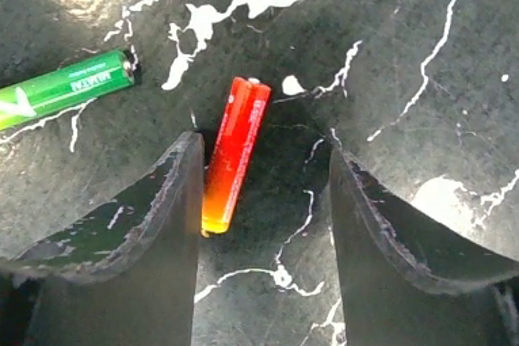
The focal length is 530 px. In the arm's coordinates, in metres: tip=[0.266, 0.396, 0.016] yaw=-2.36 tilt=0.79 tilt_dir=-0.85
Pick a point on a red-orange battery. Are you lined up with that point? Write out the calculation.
Red-orange battery: pixel (250, 95)
Spot straight below the gripper: (273, 162)
Offset right in the image: about -0.006 m
Offset up in the image: about 0.020 m
Image right, in the arm's axes = (cos(yaw), sin(yaw)) = (cos(-2.36), sin(-2.36)) = (-0.710, -0.704)
Image up, in the arm's axes = (-sin(yaw), cos(yaw)) = (0.704, -0.710)
Move = offset right * image right + offset up * image up = -0.006 * (-0.710, -0.704) + 0.020 * (0.704, -0.710) = (0.018, -0.010) m
Target = tip + move = (0.266, 0.396) + (0.018, -0.010) = (0.284, 0.386) m
Distance to move = sqrt(0.018^2 + (-0.010)^2) = 0.021 m
Lined up (within 0.02 m)? 0.021 >= 0.02, so no
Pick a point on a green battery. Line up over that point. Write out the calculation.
Green battery: pixel (68, 86)
Spot straight below the gripper: (273, 162)
Offset right in the image: about -0.054 m
Offset up in the image: about 0.024 m
Image right, in the arm's axes = (cos(yaw), sin(yaw)) = (cos(-2.36), sin(-2.36)) = (-0.710, -0.704)
Image up, in the arm's axes = (-sin(yaw), cos(yaw)) = (0.704, -0.710)
Move = offset right * image right + offset up * image up = -0.054 * (-0.710, -0.704) + 0.024 * (0.704, -0.710) = (0.055, 0.021) m
Target = tip + move = (0.266, 0.396) + (0.055, 0.021) = (0.321, 0.417) m
Distance to move = sqrt(0.055^2 + 0.021^2) = 0.059 m
Lined up before the move (within 0.02 m)? 0.059 >= 0.02, so no
